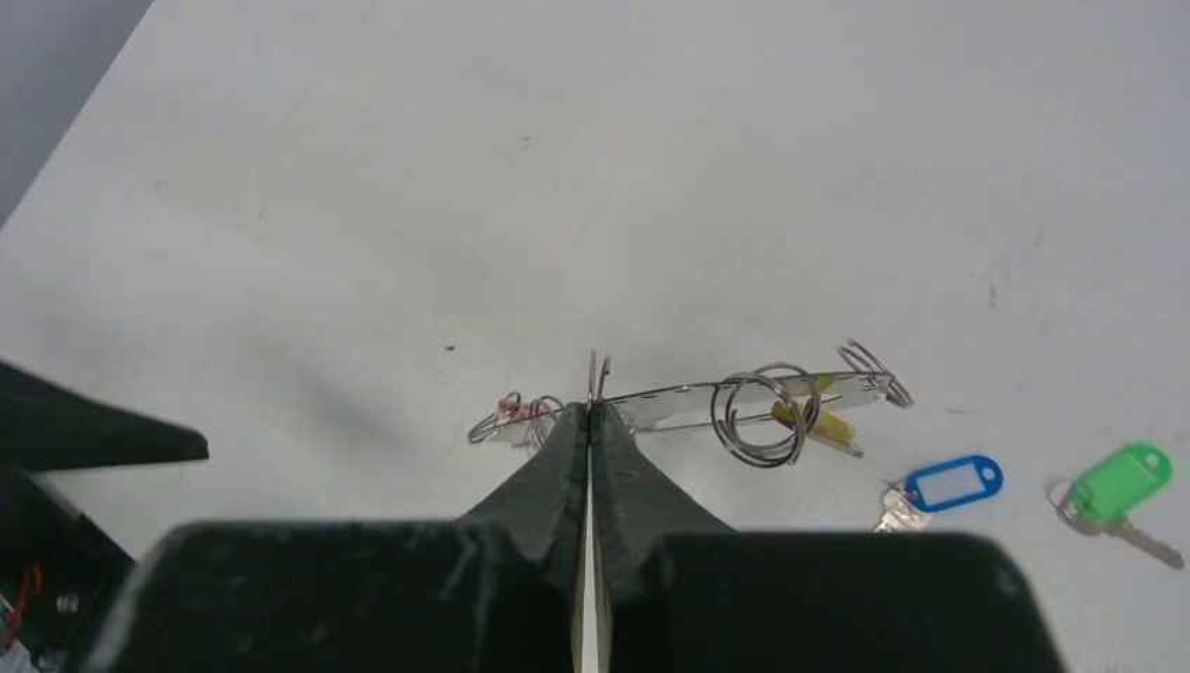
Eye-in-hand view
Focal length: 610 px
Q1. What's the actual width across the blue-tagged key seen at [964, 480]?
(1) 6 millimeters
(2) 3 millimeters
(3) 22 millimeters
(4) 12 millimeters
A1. 3

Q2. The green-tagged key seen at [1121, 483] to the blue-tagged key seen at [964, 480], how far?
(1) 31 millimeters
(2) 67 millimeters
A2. 2

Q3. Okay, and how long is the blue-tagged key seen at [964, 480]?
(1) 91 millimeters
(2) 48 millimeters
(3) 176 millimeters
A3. 2

